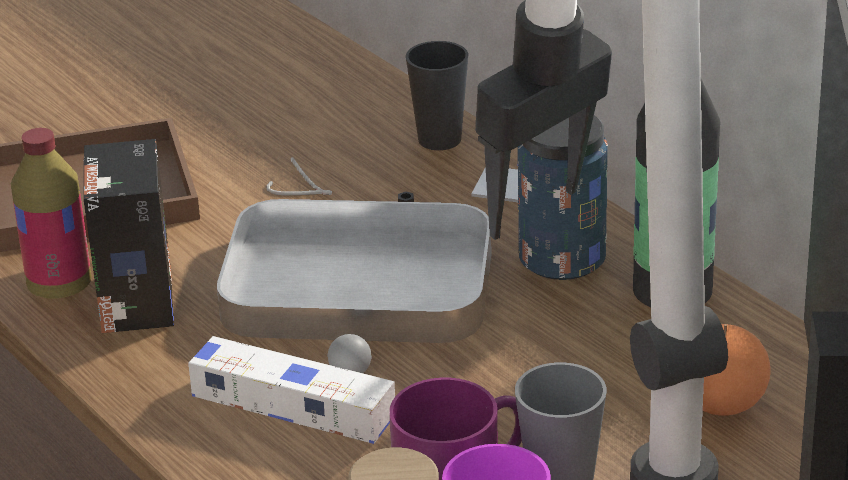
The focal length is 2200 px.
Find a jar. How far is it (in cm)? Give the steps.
Location: (557, 215)
Endpoints: (518, 197), (606, 197)
Apparent span = 606 - 518 = 88 px
Real span: about 8.4 cm
Depth = focal length * real span / apparent span = 2200 * 8.4 / 88 = 210.0 cm
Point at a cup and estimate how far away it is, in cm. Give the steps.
Location: (438, 92)
Endpoints: (437, 41), (437, 149)
Apparent span = 149 - 41 = 108 px
Real span: about 11.5 cm
Depth = focal length * real span / apparent span = 2200 * 11.5 / 108 = 234.3 cm
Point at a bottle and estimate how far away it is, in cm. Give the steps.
Location: (49, 219)
Endpoints: (36, 128), (61, 297)
Apparent span = sqrt((61 - 36)^2 + (297 - 128)^2) = 171 px
Real span: about 17.1 cm
Depth = focal length * real span / apparent span = 2200 * 17.1 / 171 = 220.0 cm
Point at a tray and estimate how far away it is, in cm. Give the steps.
Location: (356, 271)
Endpoints: (222, 266), (488, 274)
Apparent span = sqrt((488 - 222)^2 + (274 - 266)^2) = 266 px
Real span: about 25.9 cm
Depth = focal length * real span / apparent span = 2200 * 25.9 / 266 = 214.2 cm
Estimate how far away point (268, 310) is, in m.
2.05
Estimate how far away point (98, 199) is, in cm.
200.3
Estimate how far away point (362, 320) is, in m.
2.05
